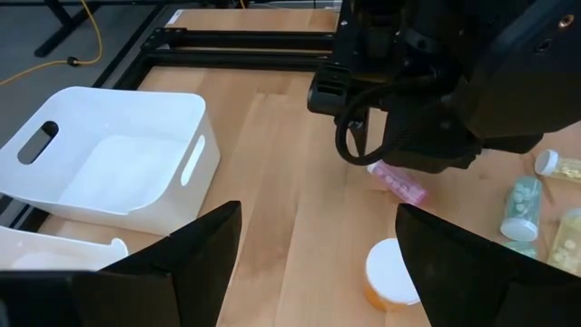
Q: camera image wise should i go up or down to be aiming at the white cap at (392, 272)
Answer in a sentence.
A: In image space, the end effector points at the white cap at (392, 272) after moving down.
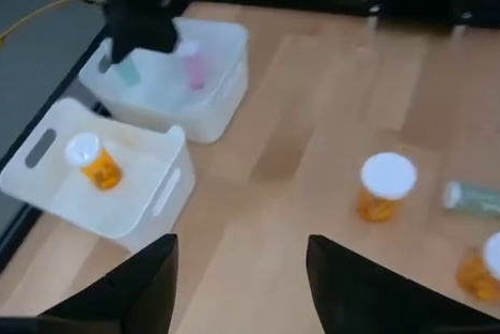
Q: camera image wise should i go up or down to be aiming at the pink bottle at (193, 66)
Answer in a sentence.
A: In image space, the end effector points at the pink bottle at (193, 66) after moving up.
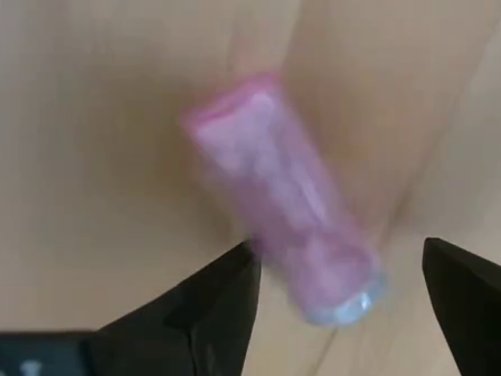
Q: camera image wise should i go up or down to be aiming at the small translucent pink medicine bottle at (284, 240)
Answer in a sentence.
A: In image space, the end effector points at the small translucent pink medicine bottle at (284, 240) after moving up.
